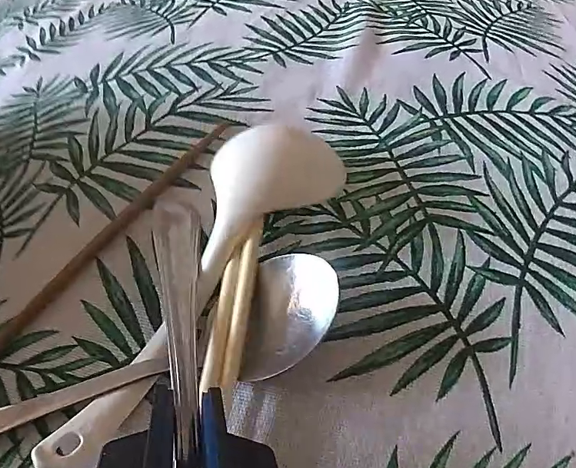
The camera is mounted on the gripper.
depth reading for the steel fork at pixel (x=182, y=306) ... 14.9 centimeters.
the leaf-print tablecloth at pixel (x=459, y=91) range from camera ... 25.2 centimeters.
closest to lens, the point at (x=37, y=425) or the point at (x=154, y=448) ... The point at (x=154, y=448).
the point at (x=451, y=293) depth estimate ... 16.8 centimeters.
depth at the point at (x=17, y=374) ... 15.0 centimeters.
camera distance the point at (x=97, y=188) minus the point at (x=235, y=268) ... 5.2 centimeters.
